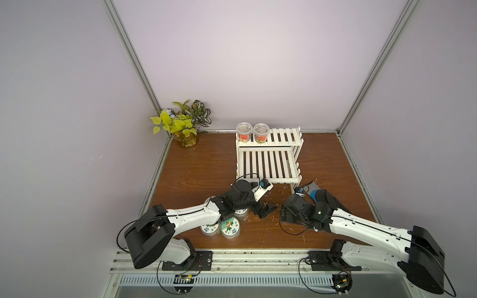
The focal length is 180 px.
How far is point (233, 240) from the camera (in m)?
0.790
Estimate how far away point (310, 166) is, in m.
1.066
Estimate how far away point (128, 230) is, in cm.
45.7
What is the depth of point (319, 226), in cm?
55.5
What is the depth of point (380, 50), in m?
0.861
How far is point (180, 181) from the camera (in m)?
1.004
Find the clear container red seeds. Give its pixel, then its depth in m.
(244, 129), 0.768 m
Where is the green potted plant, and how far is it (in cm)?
(183, 124), 97.8 cm
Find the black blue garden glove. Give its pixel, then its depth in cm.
(322, 196), 92.3 cm
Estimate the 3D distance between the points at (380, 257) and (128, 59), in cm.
124.7
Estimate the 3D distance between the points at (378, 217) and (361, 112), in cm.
59.0
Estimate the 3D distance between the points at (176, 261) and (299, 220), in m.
0.455
